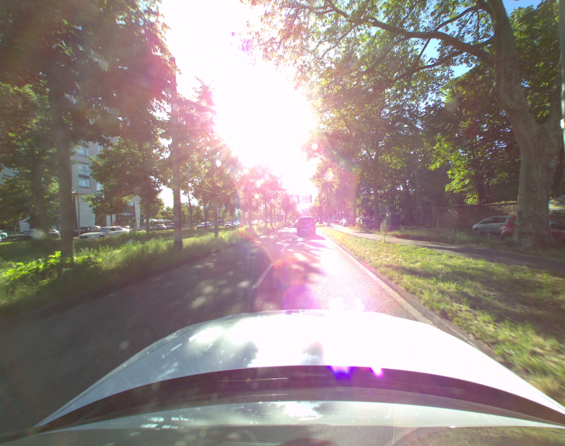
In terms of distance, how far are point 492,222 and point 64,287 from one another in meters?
24.8

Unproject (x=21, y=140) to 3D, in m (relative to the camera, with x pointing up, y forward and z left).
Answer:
(2.00, 6.49, 6.33)

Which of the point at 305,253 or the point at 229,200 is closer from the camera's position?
the point at 305,253

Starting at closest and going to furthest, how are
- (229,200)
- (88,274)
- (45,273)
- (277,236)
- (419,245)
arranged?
(88,274), (45,273), (419,245), (277,236), (229,200)

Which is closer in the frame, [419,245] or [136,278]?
[136,278]

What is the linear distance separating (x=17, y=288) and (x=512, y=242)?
13385 mm

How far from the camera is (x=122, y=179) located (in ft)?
81.8

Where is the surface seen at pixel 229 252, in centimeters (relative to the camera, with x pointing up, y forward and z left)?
(-139, 1195, 245)

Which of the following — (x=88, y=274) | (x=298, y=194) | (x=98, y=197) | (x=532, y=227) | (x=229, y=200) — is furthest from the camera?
(x=298, y=194)

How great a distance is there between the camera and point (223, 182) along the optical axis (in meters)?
24.2

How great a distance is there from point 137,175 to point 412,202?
43.6 meters

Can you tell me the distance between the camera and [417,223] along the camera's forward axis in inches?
1520

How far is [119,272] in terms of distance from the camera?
6.58 m

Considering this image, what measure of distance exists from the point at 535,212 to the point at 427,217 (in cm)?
3067

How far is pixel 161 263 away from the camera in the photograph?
317 inches

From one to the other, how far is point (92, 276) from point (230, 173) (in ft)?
60.1

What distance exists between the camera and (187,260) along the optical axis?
9136 millimetres

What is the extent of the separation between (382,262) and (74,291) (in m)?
7.24

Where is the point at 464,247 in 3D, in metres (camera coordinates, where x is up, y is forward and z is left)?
(-0.94, 8.98, -7.05)

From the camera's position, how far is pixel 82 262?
6237 millimetres

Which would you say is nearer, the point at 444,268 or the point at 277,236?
the point at 444,268

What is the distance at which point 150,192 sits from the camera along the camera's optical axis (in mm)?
27790

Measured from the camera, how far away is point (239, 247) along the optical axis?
14.5 meters
